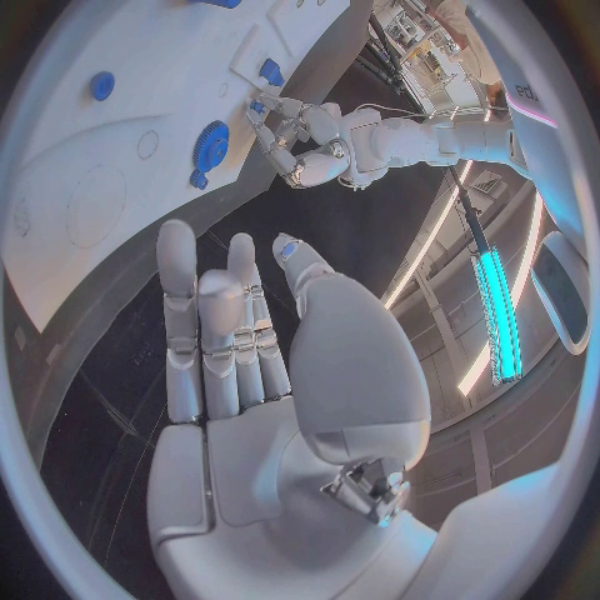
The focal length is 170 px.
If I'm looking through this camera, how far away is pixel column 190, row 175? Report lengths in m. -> approx. 0.186 m
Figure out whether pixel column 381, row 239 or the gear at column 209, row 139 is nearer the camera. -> the gear at column 209, row 139
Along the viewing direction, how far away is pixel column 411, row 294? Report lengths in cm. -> approx. 231.8 cm
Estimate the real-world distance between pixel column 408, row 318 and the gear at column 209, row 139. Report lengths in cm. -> approx. 298.6 cm
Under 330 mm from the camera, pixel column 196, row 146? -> yes
